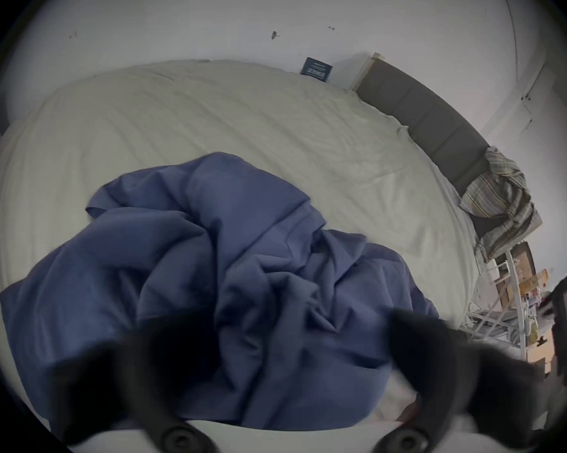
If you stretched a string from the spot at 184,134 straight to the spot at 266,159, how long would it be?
13.1 cm
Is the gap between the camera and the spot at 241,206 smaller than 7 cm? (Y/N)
N
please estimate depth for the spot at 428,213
38.0 cm
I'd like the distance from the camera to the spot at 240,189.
13.1 cm
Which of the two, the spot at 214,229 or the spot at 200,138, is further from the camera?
The spot at 200,138
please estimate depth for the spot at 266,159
25.1 cm
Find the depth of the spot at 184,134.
22.3 cm
